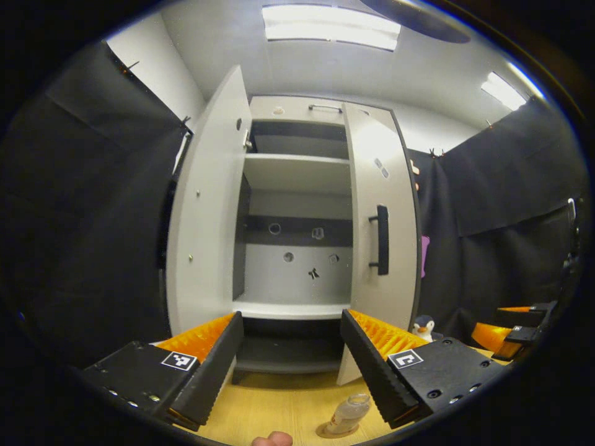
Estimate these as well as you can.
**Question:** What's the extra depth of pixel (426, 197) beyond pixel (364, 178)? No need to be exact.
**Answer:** Pixel (426, 197) is farther by 62 centimetres.

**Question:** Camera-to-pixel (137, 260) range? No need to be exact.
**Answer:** The camera is 67 centimetres from pixel (137, 260).

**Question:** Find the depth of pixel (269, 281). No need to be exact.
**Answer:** About 66 centimetres from the camera.

